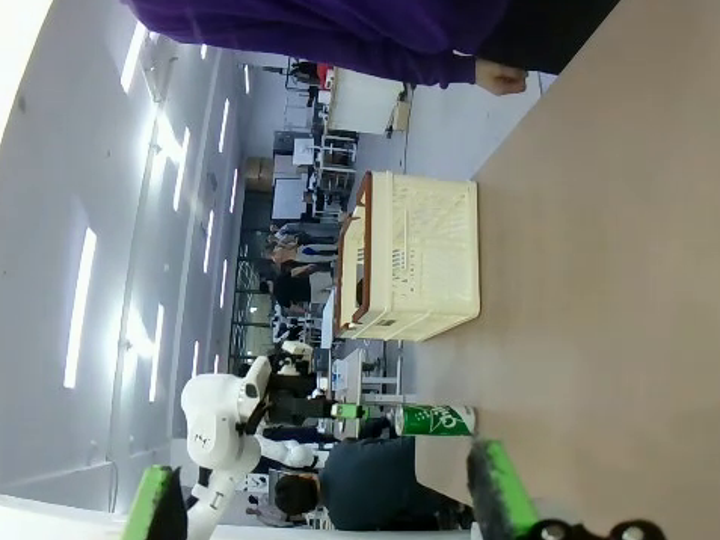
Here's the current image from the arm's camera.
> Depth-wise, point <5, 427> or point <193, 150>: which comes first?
point <5, 427>
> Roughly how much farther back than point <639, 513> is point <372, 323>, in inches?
22.7 inches
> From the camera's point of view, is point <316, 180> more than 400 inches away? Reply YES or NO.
NO
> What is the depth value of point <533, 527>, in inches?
4.3 inches
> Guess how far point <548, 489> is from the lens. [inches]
24.4 inches
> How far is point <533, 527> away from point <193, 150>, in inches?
197.3 inches
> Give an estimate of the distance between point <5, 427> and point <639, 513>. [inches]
101.2 inches
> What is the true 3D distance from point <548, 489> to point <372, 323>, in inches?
19.1 inches
